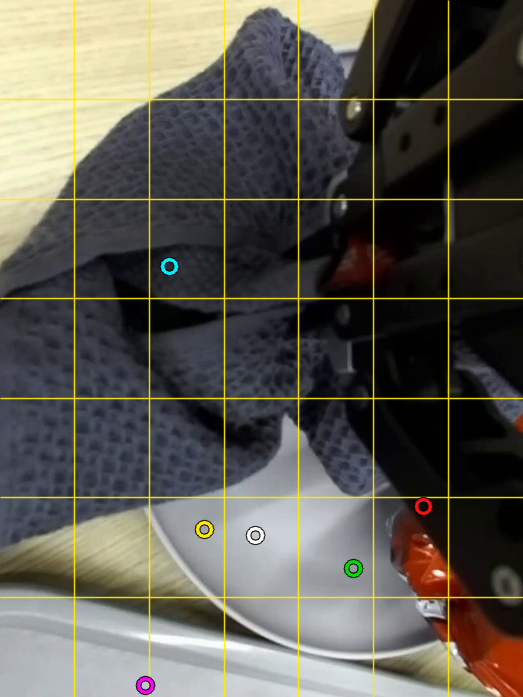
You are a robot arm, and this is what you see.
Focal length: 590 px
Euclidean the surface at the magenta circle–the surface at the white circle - 7.3 centimetres.
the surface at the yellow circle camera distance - 23.0 centimetres.
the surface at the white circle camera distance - 24.3 centimetres.
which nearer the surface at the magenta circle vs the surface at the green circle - The surface at the magenta circle.
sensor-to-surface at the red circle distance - 10.0 centimetres.
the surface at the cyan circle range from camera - 15.8 centimetres.
